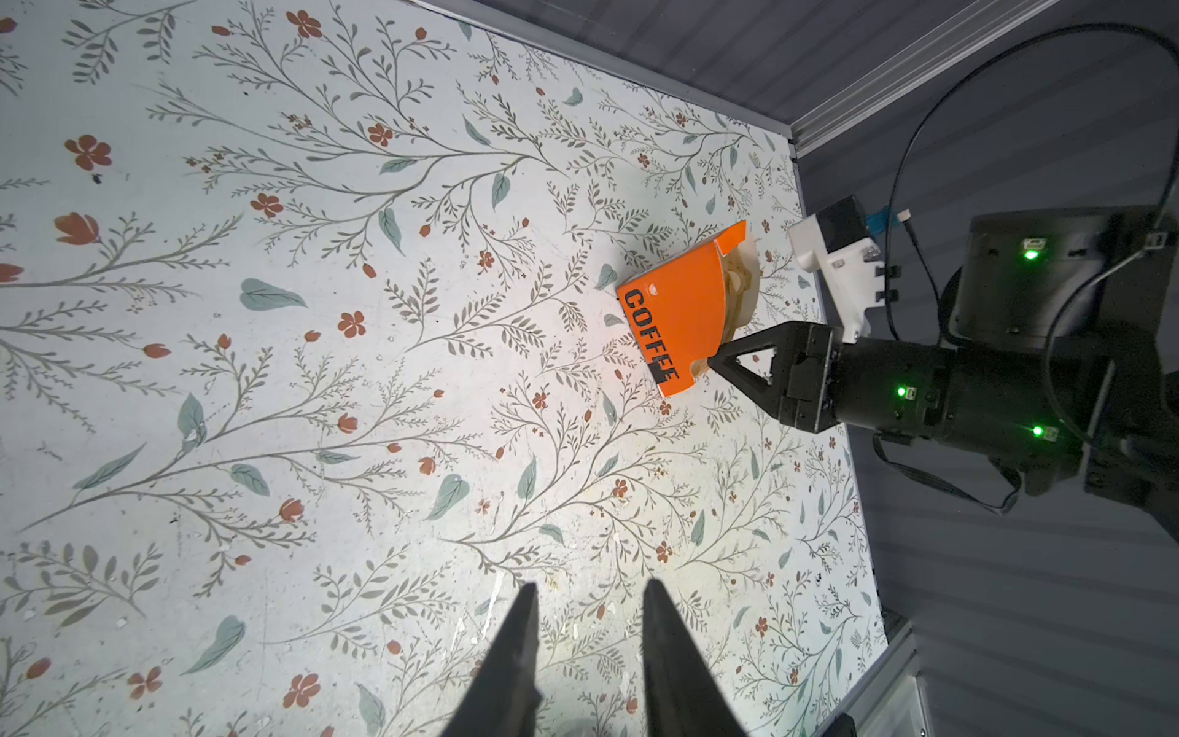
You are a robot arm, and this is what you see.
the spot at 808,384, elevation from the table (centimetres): 16.2
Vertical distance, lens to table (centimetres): 30.6
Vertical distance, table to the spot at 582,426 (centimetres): 0.0
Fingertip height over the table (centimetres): 22.1
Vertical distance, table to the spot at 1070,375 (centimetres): 26.6
